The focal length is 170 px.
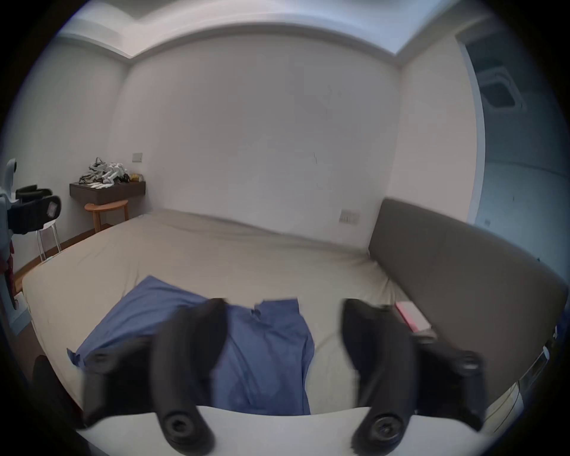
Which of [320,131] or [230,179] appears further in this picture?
[230,179]

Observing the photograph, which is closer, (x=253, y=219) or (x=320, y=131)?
(x=320, y=131)

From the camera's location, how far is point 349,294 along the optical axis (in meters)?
0.769

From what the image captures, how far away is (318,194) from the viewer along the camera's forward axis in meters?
1.330

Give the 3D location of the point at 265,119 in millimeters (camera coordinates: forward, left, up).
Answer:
(1157, 159, 864)

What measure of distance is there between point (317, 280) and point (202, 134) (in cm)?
143.2

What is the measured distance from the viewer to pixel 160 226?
101.1 centimetres

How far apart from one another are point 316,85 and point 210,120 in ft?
3.067

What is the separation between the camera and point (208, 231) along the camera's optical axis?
1128 mm

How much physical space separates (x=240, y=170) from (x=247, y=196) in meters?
0.218

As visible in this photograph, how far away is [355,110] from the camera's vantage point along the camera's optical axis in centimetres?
109.9

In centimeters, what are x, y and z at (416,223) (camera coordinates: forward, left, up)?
(82.3, -79.7, 2.6)

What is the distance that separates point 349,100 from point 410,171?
2.509 feet

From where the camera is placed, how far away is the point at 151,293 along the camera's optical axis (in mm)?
482

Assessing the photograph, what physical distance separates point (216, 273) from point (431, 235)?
111.9cm

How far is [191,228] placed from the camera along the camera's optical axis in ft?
3.652

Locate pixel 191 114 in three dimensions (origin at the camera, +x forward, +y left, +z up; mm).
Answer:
(1125, 836, 1016)

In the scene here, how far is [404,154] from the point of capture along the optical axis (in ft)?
3.491

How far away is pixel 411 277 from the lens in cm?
77.5

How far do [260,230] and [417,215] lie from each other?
1.161 metres
